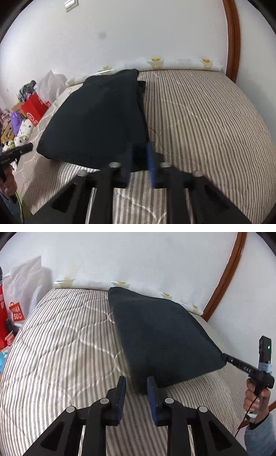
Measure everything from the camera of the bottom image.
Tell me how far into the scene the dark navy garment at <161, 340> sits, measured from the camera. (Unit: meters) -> about 0.197 meters
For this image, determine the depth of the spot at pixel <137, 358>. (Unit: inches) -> about 6.6 inches
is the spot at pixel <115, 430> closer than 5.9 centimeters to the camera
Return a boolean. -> false
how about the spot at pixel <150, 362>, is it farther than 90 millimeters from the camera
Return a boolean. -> true
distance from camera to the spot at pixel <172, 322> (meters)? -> about 0.247 meters
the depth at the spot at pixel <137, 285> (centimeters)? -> about 50.4 centimeters
